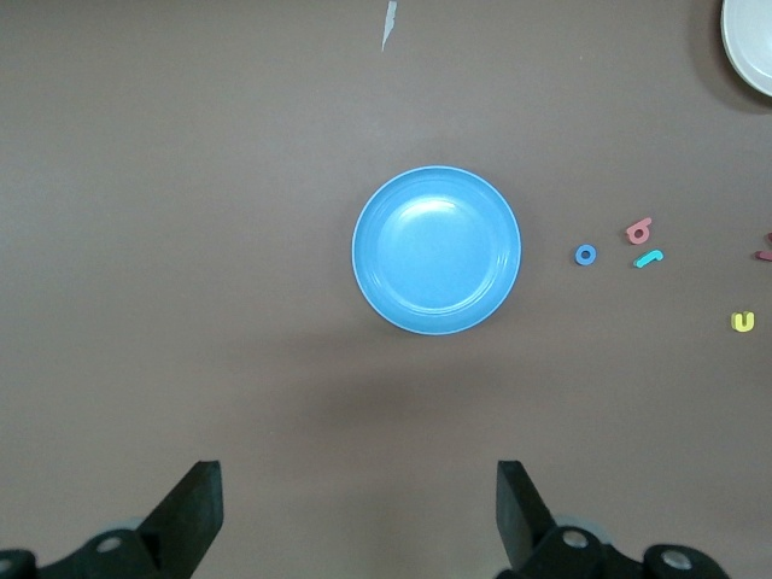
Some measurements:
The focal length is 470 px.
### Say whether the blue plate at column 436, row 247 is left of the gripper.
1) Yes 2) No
2

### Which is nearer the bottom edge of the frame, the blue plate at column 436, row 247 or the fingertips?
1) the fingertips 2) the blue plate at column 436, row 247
1

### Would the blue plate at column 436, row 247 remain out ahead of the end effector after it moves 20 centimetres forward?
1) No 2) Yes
2

